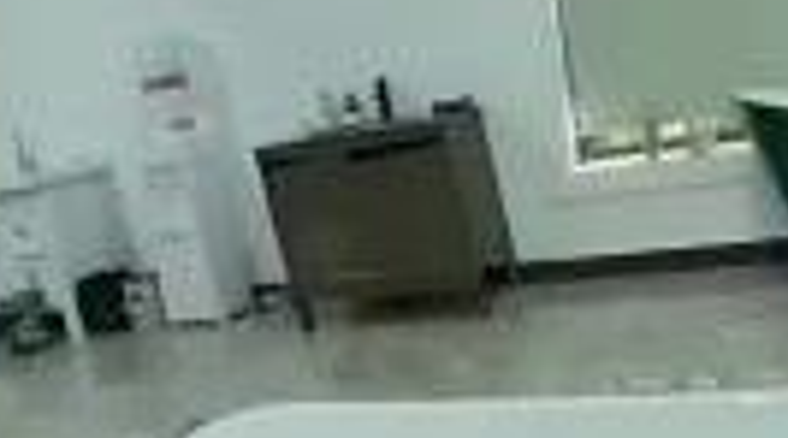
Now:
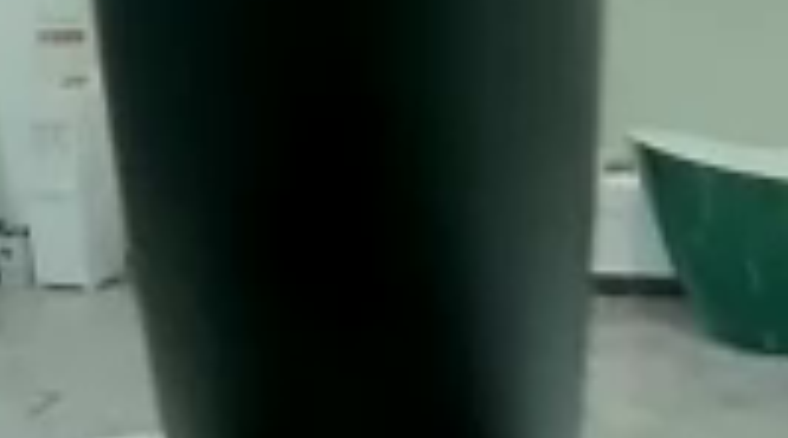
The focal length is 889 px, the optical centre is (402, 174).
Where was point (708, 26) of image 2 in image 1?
out of view
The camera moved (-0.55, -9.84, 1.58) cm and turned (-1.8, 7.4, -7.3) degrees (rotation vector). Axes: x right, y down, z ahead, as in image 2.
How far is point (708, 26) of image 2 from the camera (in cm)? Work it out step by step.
Match in image 1: out of view, so can't triangulate
Depth by eye ~ 358.6 cm
